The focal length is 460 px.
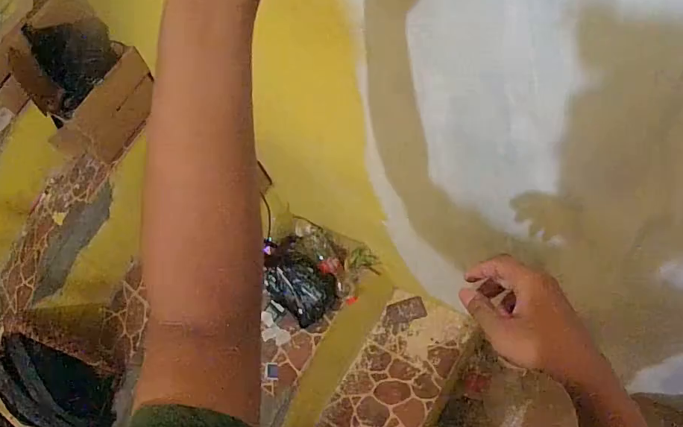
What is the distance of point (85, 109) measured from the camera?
4.025 ft

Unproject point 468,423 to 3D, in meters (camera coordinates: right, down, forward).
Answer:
(0.373, 0.685, 1.333)

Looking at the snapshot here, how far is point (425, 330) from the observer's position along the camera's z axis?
1414mm

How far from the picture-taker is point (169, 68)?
10.07 inches

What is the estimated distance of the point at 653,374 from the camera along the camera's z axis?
3.122 feet

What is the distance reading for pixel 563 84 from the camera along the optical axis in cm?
43.2

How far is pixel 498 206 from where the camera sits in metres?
0.71

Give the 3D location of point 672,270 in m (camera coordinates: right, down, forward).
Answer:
(0.510, 0.096, 0.576)

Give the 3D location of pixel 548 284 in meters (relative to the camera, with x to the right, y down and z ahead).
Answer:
(0.170, 0.061, 0.352)

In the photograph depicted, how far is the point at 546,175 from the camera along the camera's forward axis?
1.910 ft

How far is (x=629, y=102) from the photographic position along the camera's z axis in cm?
38.8

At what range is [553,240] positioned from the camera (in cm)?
70.2
